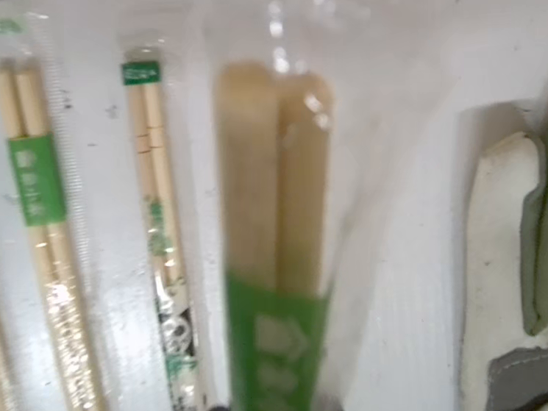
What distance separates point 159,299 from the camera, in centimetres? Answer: Approx. 18.2 centimetres
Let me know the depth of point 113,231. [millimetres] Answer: Approx. 171 millimetres
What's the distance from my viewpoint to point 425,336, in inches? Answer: Approx. 8.5 inches
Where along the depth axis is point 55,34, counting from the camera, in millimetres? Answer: Approx. 148 millimetres
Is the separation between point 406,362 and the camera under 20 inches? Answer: Yes
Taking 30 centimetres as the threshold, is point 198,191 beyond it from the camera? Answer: No
